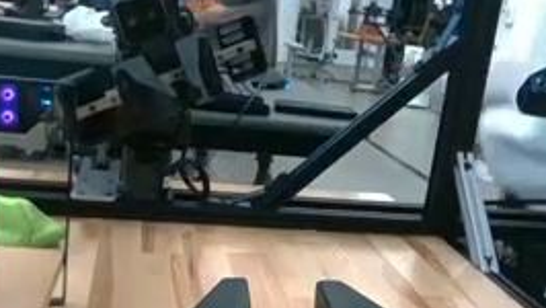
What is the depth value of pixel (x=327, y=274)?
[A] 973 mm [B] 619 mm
B
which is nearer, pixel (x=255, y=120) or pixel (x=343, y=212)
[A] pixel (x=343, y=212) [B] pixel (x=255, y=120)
A
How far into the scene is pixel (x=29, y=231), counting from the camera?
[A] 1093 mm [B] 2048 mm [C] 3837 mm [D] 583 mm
D
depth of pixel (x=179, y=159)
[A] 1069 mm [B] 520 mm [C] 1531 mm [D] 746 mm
D
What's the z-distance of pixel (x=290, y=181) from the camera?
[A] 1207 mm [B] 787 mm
B
